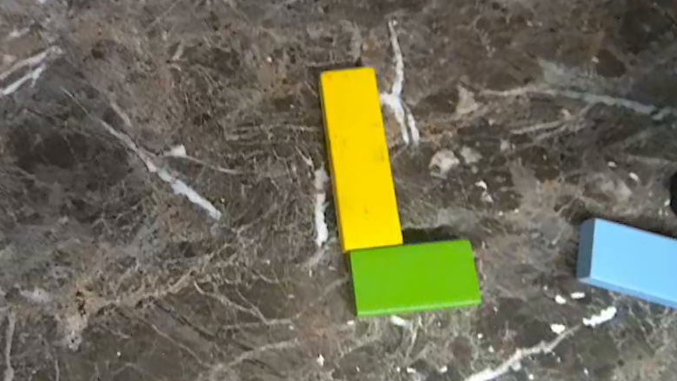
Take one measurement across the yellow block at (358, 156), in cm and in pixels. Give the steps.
True size ≈ 9.0 cm
Opposite edges: (344, 69), (373, 247)
Size in the image = √((373 − 344)² + (247 − 69)²) = 180 px
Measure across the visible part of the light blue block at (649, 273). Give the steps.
True size ≈ 3.0 cm
Opposite edges: (643, 298), (659, 235)
Size in the image = √((659 − 643)² + (298 − 235)²) = 65 px
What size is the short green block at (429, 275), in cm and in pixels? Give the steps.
True size ≈ 6.0 cm
Opposite edges: (353, 284), (476, 271)
Size in the image = √((476 − 353)² + (284 − 271)²) = 124 px
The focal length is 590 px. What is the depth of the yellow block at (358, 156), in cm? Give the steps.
Distance from the camera = focal length × true size / size in the image = 590 × 9.0 / 180 = 29.5 cm
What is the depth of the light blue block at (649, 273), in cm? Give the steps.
Distance from the camera = focal length × true size / size in the image = 590 × 3.0 / 65 = 27.2 cm
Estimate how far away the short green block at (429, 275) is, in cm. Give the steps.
Distance from the camera = focal length × true size / size in the image = 590 × 6.0 / 124 = 28.5 cm
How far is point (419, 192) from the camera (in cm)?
31.2
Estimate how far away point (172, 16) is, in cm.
34.7
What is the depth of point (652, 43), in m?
0.336
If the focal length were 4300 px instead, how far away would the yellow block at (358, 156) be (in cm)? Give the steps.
Distance from the camera = focal length × true size / size in the image = 4300 × 9.0 / 180 = 215.0 cm
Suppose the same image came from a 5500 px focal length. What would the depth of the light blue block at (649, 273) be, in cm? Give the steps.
Distance from the camera = focal length × true size / size in the image = 5500 × 3.0 / 65 = 253.8 cm
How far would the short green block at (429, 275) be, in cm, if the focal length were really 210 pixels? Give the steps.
Distance from the camera = focal length × true size / size in the image = 210 × 6.0 / 124 = 10.2 cm
